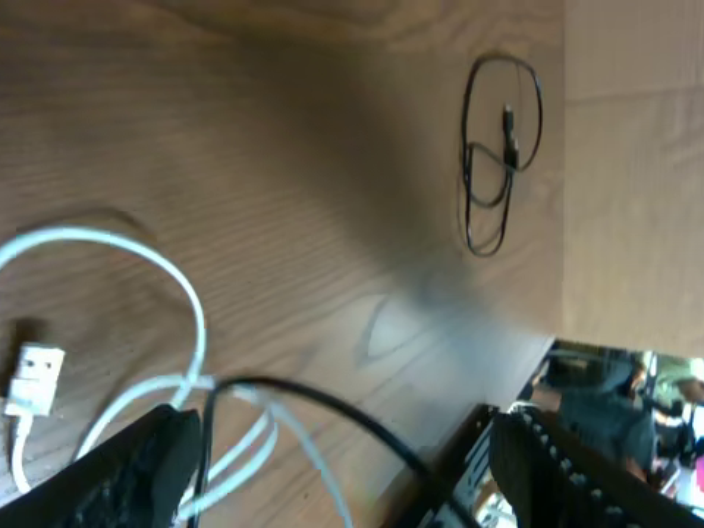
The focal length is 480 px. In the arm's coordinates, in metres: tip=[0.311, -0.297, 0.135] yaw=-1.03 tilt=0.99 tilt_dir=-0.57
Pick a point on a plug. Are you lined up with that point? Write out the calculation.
Plug: at (33, 383)
Where the gripper would land if lowered vertically: (38, 333)
Gap right in the picture ≈ -0.002 m
Gap up in the picture ≈ -0.020 m
Picture right, in the arm's axes = (cos(yaw), sin(yaw)) = (cos(-1.03), sin(-1.03)) = (0.515, -0.857)
Picture up, in the arm's axes = (-sin(yaw), cos(yaw)) = (0.857, 0.515)
Move = gap right × picture right + gap up × picture up = -0.002 × (0.515, -0.857) + (-0.020) × (0.857, 0.515) = (-0.018, -0.009) m
Goal = tip + move = (0.311, -0.297) + (-0.018, -0.009) = (0.293, -0.306) m
Distance to move = √((-0.018)² + (-0.009)²) = 0.02012 m
Lined up (within 0.02 m)? 0.02012 ≥ 0.02, so no
